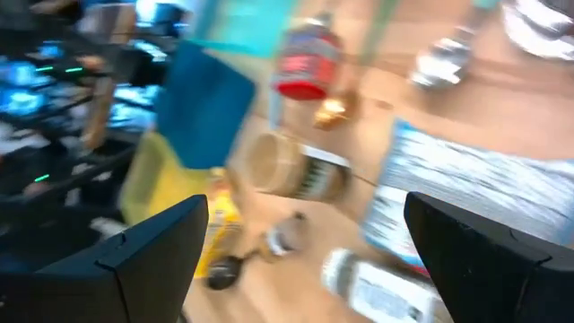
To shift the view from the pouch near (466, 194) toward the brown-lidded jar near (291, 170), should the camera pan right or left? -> left
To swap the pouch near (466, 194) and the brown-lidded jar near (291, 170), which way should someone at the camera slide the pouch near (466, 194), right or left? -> left
